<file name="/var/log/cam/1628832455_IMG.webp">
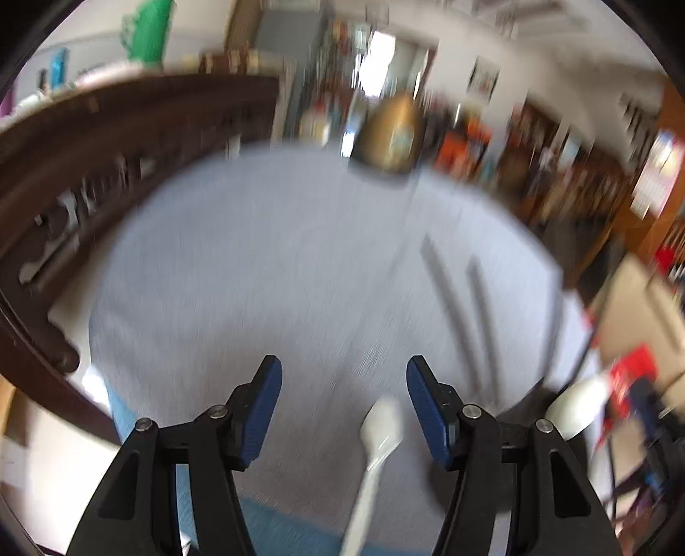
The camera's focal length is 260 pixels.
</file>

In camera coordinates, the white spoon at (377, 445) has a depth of 0.17 m.
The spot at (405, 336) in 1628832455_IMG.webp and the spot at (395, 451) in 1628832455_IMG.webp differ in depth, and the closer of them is the spot at (395, 451) in 1628832455_IMG.webp.
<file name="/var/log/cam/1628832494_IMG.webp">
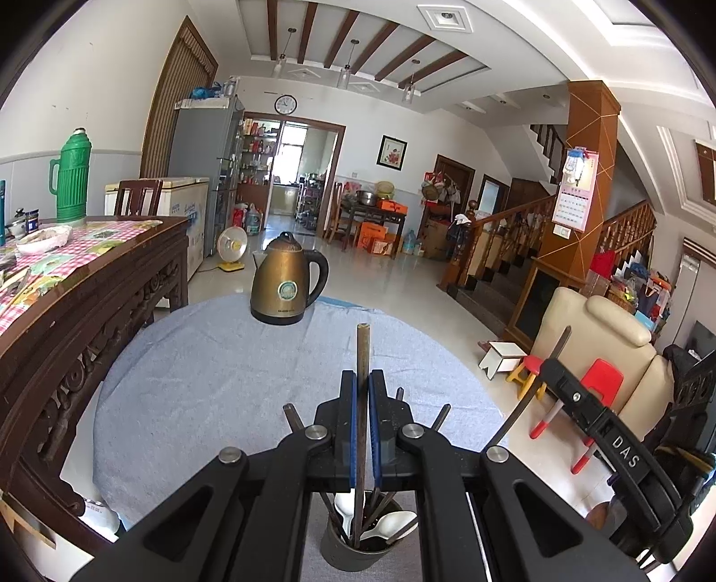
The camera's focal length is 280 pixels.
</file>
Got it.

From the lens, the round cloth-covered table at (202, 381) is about 0.46 m away.
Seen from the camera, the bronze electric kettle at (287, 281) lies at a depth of 0.67 m.
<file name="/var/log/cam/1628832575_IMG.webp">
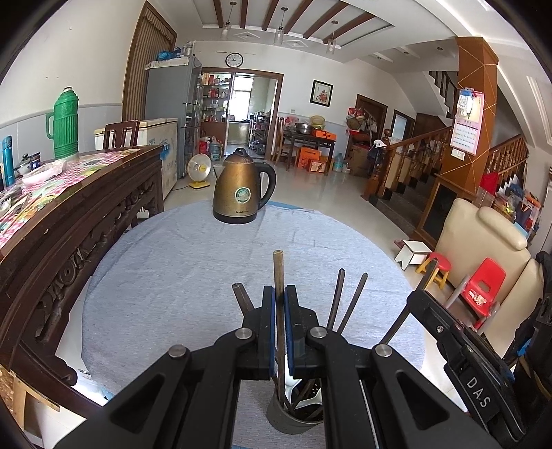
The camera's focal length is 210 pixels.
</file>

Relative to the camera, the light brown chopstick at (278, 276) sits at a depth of 0.13 m.
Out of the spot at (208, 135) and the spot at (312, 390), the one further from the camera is the spot at (208, 135).
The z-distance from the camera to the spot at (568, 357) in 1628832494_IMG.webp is 1.40 m.
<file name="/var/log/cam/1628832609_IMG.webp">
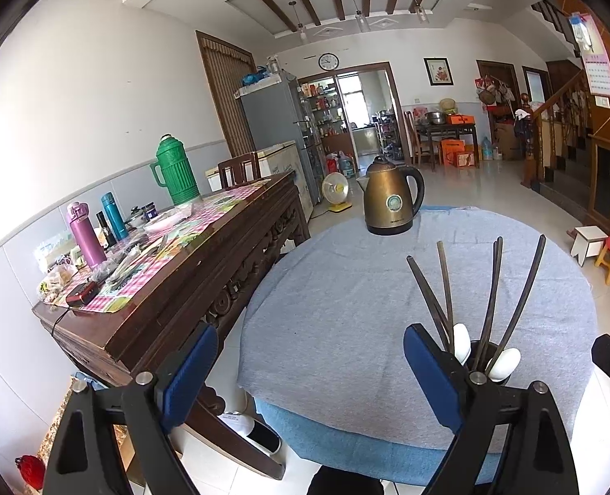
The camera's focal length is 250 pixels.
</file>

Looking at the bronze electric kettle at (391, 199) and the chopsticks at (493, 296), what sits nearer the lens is the chopsticks.
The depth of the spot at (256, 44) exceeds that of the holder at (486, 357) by 2.75 m.
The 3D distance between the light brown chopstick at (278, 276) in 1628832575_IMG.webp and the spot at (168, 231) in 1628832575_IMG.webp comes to 0.56 m.
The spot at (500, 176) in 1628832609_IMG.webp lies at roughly 2.64 m from the camera.
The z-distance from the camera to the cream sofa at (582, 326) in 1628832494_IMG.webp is 1.33 m.
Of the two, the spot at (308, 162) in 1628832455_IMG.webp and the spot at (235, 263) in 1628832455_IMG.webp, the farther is the spot at (308, 162) in 1628832455_IMG.webp.
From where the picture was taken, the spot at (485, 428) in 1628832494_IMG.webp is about 0.50 m away.
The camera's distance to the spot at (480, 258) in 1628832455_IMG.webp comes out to 0.40 m.
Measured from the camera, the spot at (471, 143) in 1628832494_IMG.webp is 4.34 m away.
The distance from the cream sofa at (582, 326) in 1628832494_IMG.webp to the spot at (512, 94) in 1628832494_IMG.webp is 3.21 m.
